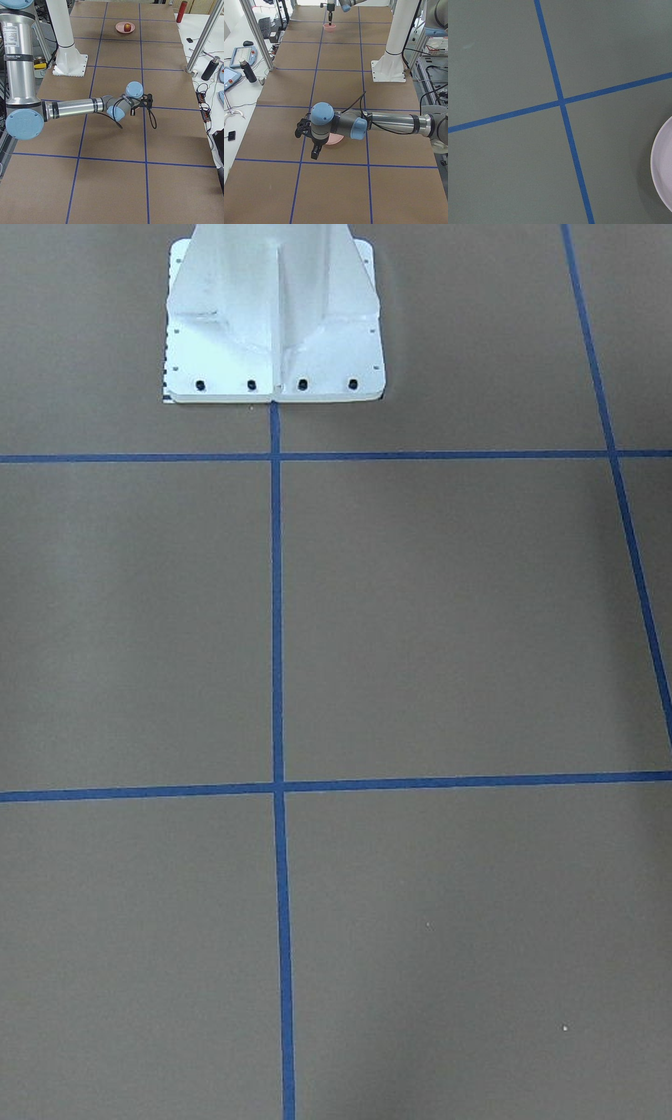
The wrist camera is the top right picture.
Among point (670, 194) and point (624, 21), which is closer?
point (670, 194)

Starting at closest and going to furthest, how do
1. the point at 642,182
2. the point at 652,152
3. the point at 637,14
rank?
1. the point at 652,152
2. the point at 642,182
3. the point at 637,14

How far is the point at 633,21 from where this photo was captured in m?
0.392

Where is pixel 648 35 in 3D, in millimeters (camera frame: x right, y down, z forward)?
(162, -139, 387)

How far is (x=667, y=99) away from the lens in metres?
0.373

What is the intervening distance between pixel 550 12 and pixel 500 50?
11.6 cm

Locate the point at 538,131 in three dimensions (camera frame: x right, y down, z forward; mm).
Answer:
(-37, 33, 385)

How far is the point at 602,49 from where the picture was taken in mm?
392

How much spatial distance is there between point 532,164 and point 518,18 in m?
0.270

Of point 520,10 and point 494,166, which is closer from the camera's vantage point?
point 494,166

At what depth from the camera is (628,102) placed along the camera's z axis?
1.240ft

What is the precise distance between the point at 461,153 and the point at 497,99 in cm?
11.5

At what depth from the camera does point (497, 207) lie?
1.238 feet

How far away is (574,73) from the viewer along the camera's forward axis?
1.283 feet

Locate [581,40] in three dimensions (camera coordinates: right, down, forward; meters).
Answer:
(0.040, -0.132, 0.396)

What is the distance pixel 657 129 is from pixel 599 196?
0.153 m

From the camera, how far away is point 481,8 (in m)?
0.417

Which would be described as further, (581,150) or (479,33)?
(479,33)

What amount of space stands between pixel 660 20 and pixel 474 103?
1.222 feet

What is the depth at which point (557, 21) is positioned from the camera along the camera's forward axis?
15.88 inches

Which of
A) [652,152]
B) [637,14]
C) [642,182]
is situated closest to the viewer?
[652,152]

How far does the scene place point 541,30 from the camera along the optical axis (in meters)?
0.404

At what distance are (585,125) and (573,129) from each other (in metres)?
0.022
